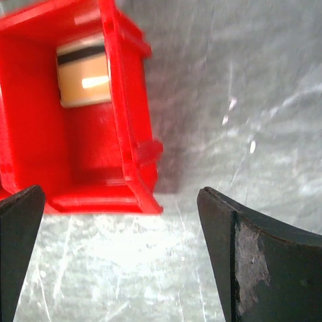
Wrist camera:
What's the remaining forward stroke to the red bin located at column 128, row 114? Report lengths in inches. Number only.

2.2

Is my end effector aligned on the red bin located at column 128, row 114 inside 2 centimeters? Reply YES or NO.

YES

